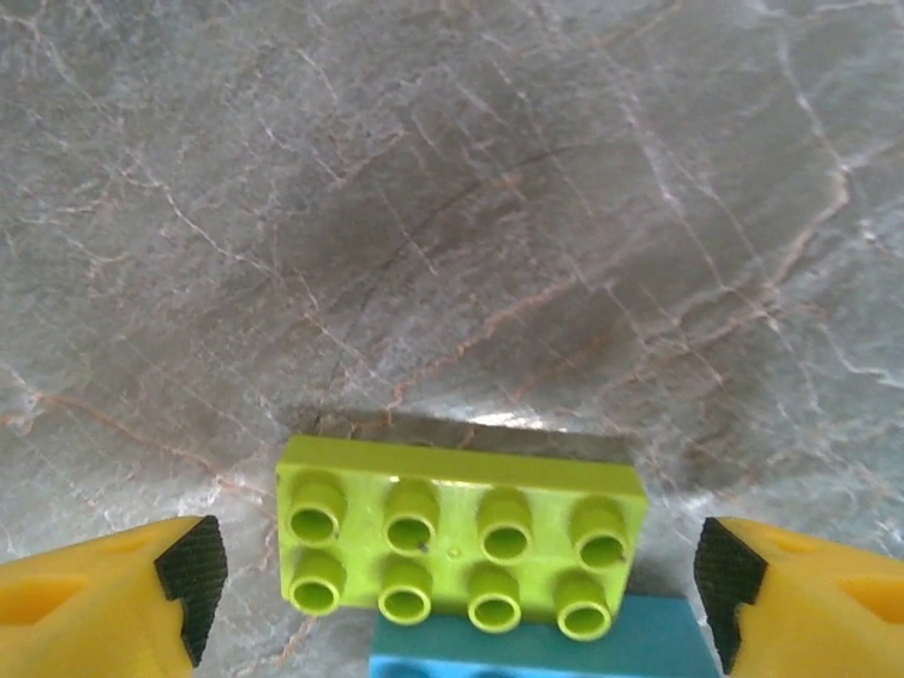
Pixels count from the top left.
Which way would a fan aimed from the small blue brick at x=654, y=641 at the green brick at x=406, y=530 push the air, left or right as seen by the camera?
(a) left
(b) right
(a)
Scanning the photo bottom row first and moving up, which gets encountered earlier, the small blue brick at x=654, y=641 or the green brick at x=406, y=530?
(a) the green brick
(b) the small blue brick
(b)
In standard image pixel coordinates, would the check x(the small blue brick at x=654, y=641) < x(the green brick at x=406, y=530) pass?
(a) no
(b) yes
(a)
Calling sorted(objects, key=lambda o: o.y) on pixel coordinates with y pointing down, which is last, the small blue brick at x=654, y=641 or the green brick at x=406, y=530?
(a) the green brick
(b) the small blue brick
(b)
